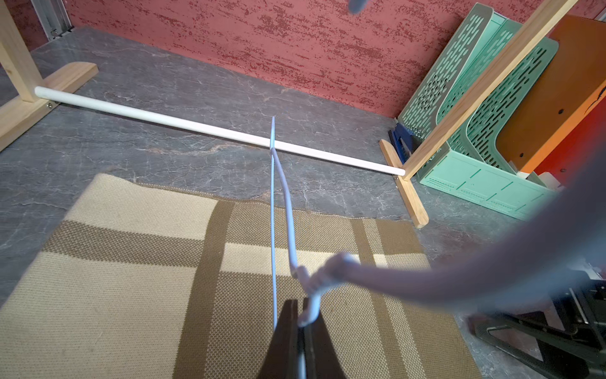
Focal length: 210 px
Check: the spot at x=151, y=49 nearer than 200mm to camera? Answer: nope
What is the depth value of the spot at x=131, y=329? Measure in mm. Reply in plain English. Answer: I'd say 173mm.
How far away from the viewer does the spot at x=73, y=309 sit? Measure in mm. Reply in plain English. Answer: 170mm or so.
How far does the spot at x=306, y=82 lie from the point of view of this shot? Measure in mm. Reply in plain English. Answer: Roughly 583mm from the viewpoint.
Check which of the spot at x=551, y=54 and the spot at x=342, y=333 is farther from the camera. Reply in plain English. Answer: It's the spot at x=551, y=54.
